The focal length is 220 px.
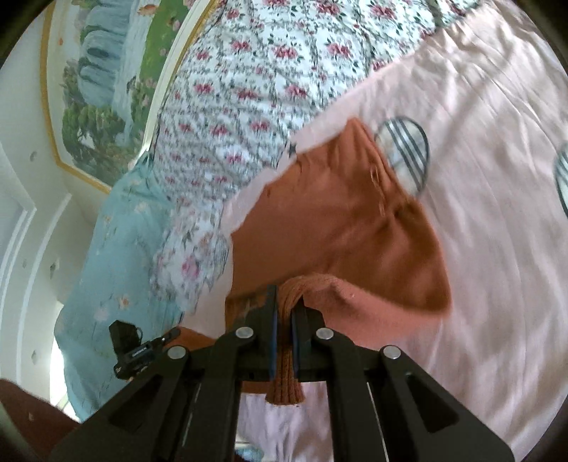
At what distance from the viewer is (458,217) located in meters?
0.160

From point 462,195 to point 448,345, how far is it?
141mm

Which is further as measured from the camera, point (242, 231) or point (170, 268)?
point (170, 268)

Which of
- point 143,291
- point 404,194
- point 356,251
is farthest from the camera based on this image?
point 143,291

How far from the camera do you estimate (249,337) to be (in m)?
0.075

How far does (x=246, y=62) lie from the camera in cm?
36.2

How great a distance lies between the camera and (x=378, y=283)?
21.0cm

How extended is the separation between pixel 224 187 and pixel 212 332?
47.8 centimetres

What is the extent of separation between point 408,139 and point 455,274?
0.630 ft

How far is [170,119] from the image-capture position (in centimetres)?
53.1

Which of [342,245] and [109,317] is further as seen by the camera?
[109,317]

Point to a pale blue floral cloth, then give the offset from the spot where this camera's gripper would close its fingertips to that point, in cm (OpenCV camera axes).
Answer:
(117, 256), offset (-61.8, 4.0, 52.1)

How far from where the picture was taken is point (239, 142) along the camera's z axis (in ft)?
1.827

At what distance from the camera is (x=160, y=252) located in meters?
0.785

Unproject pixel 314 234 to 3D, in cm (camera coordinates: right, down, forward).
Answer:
(5.1, -0.3, 34.8)

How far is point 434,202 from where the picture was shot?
19.1 centimetres

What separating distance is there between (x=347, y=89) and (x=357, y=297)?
0.451m

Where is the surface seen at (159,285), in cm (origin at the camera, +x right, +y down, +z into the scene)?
(-49.7, 20.1, 77.0)
